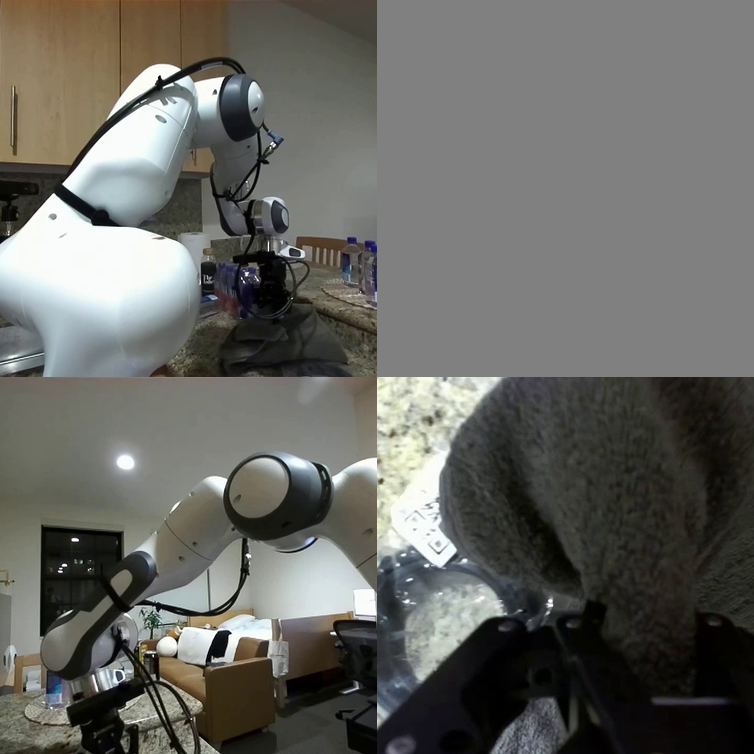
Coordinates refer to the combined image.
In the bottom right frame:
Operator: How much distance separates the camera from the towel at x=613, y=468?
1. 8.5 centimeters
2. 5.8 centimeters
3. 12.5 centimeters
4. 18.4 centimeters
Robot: 3. 12.5 centimeters
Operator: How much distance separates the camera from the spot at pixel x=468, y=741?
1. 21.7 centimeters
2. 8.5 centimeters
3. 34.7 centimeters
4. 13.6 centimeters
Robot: 2. 8.5 centimeters
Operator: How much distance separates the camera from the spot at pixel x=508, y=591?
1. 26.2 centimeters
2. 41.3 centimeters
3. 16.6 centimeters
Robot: 1. 26.2 centimeters
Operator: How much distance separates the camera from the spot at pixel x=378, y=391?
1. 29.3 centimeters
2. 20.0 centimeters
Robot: 1. 29.3 centimeters
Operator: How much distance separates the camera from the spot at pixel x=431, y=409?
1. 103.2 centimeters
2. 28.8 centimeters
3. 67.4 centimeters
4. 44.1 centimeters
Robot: 2. 28.8 centimeters
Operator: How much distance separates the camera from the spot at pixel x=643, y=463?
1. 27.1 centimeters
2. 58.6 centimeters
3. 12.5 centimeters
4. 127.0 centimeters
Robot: 3. 12.5 centimeters
